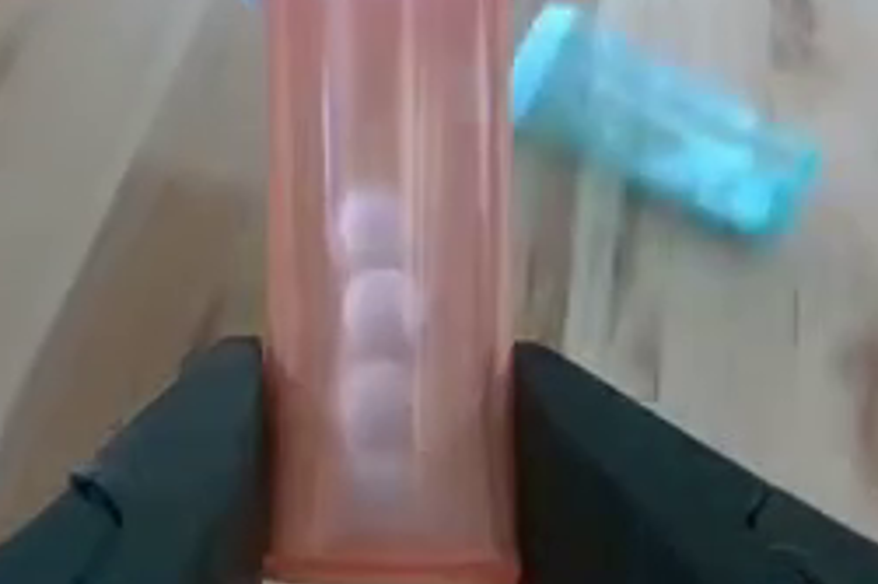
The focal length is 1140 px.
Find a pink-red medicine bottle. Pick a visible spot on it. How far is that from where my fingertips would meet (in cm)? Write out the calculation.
Where the fingertips would meet: at (403, 400), depth ~ 11.0 cm
Pink-red medicine bottle: at (386, 229), depth ~ 9.9 cm
Forward = object depth - fingertip depth = 9.9 - 11.0 = -1.1 cm
Right of the fingertips ~ -0.2 cm
Down from the fingertips ~ -1.7 cm
Distance = sqrt(forward**2 + right**2 + down**2) = sqrt((-1.1)**2 + (-0.2)**2 + (-1.7)**2) = 2.0 cm
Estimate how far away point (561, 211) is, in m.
0.229
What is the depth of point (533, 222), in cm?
22.6
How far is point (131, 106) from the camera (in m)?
0.229
